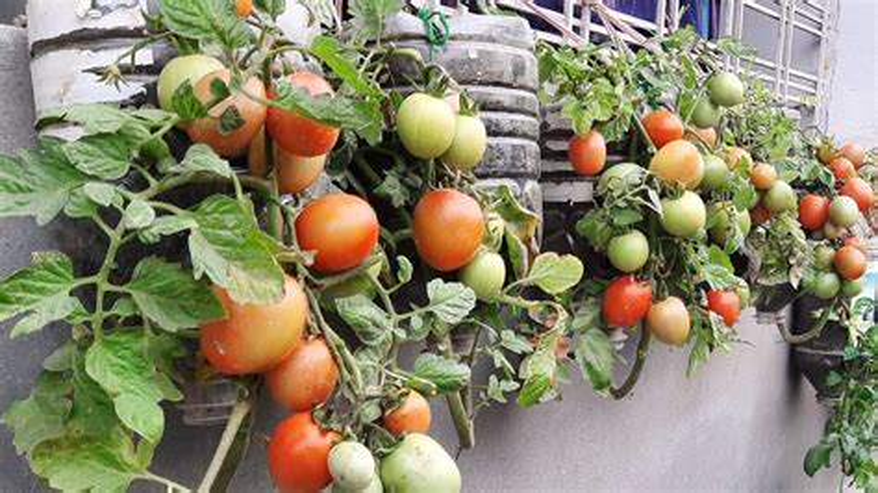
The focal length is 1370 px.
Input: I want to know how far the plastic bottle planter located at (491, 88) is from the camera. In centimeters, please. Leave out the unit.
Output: 125.9
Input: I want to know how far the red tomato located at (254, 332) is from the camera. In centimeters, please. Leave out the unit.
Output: 93.7
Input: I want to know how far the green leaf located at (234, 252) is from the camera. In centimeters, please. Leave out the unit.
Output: 90.4
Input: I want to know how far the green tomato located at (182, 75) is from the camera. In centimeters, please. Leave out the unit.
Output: 96.3
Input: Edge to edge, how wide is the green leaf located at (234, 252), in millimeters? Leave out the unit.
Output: 52
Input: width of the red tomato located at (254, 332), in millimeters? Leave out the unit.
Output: 65
